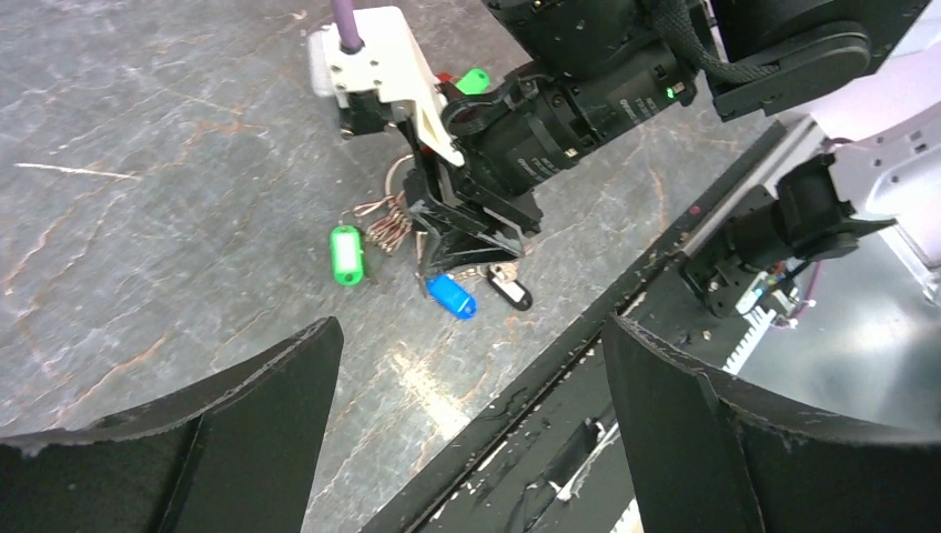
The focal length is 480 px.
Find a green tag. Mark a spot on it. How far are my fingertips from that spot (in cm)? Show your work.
Where the fingertips would meet: pixel (472, 327), depth ~ 14.9 cm
Green tag: pixel (344, 235), depth ~ 37.3 cm
Ahead = object depth - fingertip depth = 37.3 - 14.9 = 22.4 cm
Right of the fingertips ~ -10.2 cm
Down from the fingertips ~ -4.3 cm
Distance = sqrt(ahead**2 + right**2 + down**2) = sqrt(22.4**2 + (-10.2)**2 + (-4.3)**2) = 25.0 cm
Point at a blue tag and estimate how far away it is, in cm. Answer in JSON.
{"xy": [445, 291], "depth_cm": 39.2}
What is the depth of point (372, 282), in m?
0.379
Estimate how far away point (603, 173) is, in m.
0.508
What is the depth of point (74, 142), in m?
0.331
